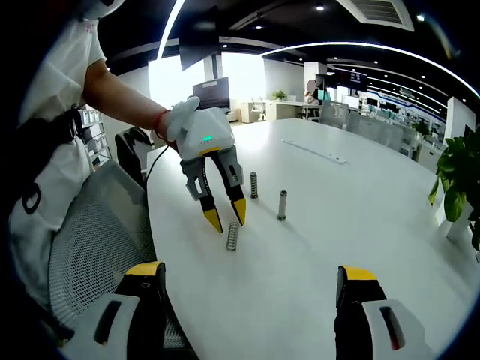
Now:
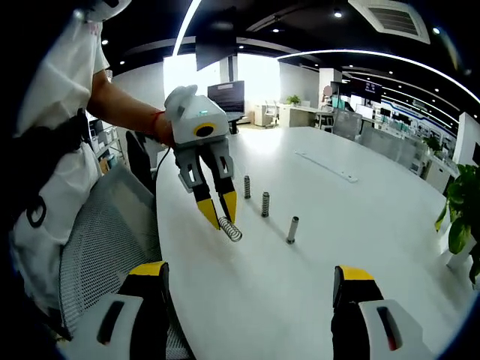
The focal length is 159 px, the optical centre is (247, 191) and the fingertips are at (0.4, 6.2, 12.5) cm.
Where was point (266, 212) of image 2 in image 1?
[255, 193]
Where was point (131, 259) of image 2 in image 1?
[124, 255]
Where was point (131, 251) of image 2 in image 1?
[124, 247]
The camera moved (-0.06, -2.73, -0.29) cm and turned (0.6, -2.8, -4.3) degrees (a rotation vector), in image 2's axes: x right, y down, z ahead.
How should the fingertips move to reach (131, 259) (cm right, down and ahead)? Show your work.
Match in image 1: (124, 255)
Lens distortion: too large to triangulate
Depth by eye ≈ 20.8 cm
Right of the camera ≈ -20.4 cm
Down from the camera ≈ 12.0 cm
Offset = (right, down, depth) − fingertips = (-20.4, 12.0, 20.8) − (0.4, 6.2, 12.5) = (-20.8, 5.8, 8.3) cm
Between the fingers? no
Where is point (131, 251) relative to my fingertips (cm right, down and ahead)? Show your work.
Match in image 1: (124, 247)
Lens distortion: too large to triangulate
Depth by eye ≈ 22.3 cm
Right of the camera ≈ -21.4 cm
Down from the camera ≈ 11.1 cm
Offset = (right, down, depth) − fingertips = (-21.4, 11.1, 22.3) − (0.4, 6.2, 12.5) = (-21.8, 4.9, 9.8) cm
Between the fingers? no
